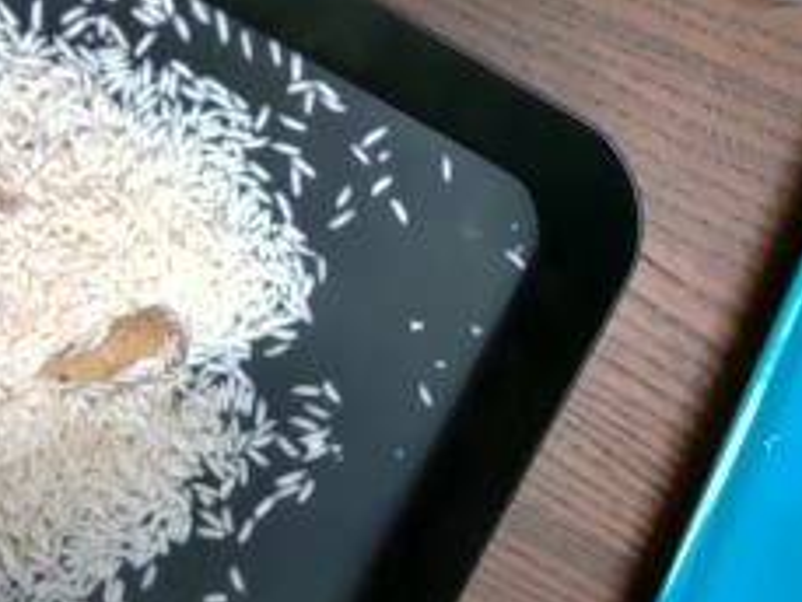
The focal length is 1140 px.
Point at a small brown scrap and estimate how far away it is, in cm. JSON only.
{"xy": [141, 334], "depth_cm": 25.5}
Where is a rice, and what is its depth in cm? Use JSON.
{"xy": [26, 194], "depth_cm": 25.4}
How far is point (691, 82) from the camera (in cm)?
28.0
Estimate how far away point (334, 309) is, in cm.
26.9
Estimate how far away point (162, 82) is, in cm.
25.8
